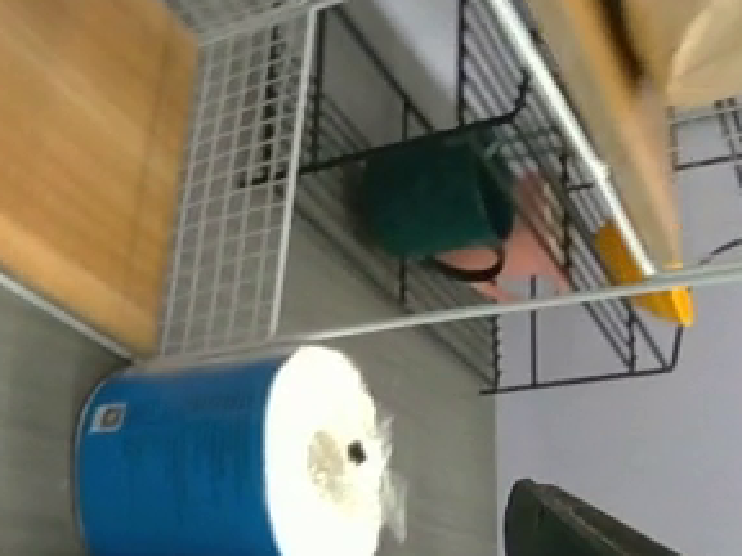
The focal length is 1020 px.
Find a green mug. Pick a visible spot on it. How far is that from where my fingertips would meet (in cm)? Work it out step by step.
Where the fingertips would meet: at (229, 482), depth ≈ 14.9 cm
Green mug: at (436, 196), depth ≈ 69.0 cm
Ahead = object depth - fingertip depth = 69.0 - 14.9 = 54.1 cm
Right of the fingertips ≈ 12.9 cm
Down from the fingertips ≈ -12.8 cm
Straight-line distance = sqrt(ahead^2 + right^2 + down^2) = sqrt(54.1^2 + 12.9^2 + (-12.8)^2) = 57.1 cm
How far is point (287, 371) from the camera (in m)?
0.419
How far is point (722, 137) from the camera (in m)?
0.973
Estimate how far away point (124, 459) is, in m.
0.434
